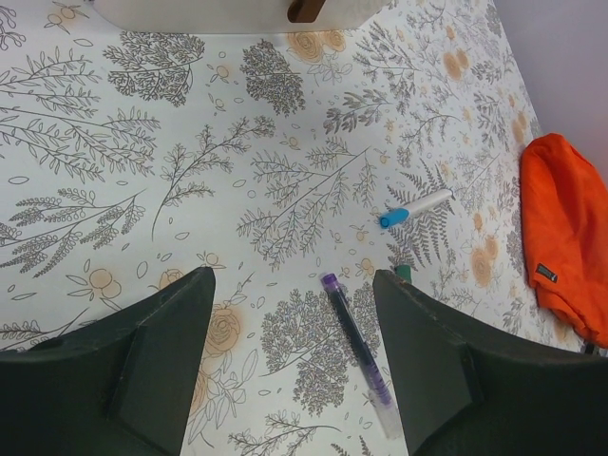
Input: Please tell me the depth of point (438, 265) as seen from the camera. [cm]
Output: About 38.0 cm
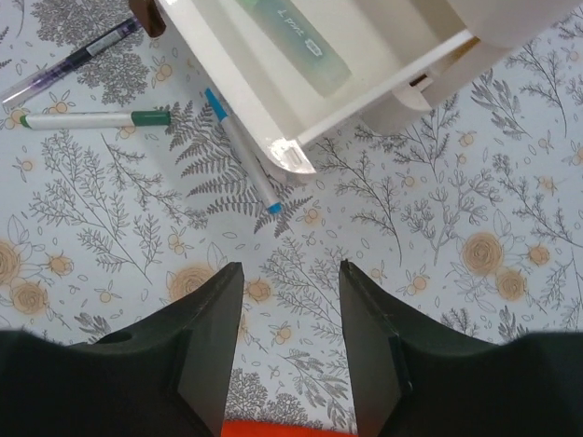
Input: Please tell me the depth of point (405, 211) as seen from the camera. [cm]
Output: About 33.4 cm
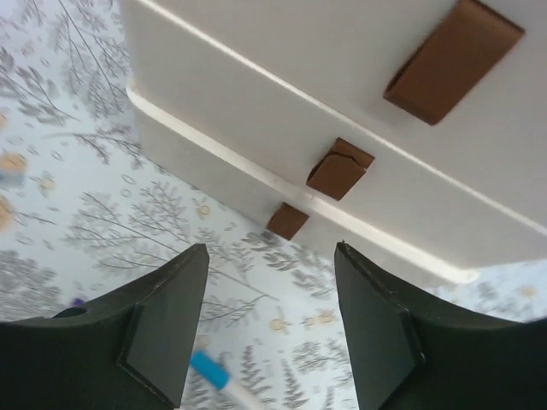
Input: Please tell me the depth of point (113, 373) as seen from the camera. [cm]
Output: About 6.3 cm
